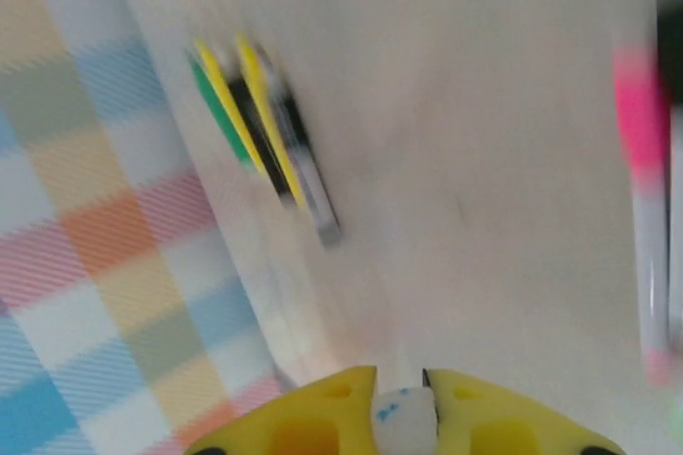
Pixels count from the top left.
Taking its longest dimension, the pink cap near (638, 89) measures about 3.5 cm.
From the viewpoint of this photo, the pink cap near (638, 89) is 13.6 cm away.
